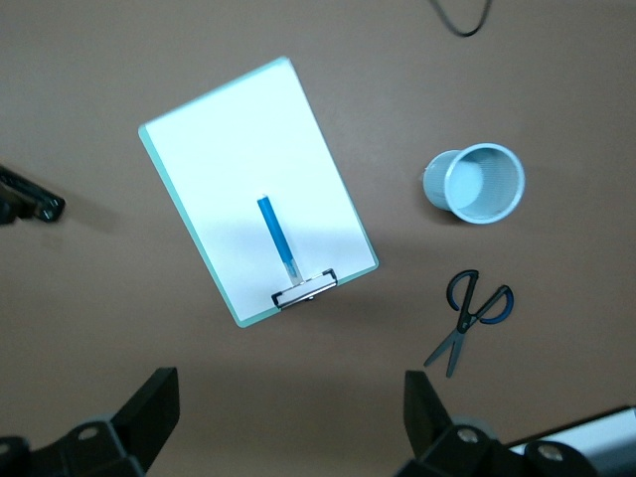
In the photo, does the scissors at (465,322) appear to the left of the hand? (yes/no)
No
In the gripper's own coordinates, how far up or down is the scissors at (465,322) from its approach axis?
10.2 cm down
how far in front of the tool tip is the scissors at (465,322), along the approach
37.4 cm
